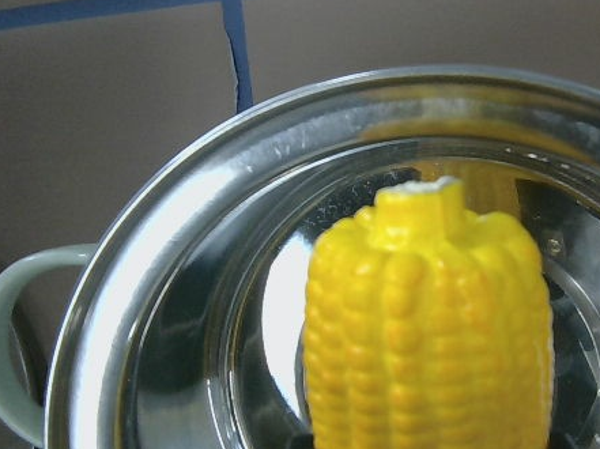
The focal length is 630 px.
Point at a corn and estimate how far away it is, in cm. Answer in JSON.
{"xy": [426, 363], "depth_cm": 12.6}
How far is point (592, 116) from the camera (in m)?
0.150
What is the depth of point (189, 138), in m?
0.310
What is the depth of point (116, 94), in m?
0.312
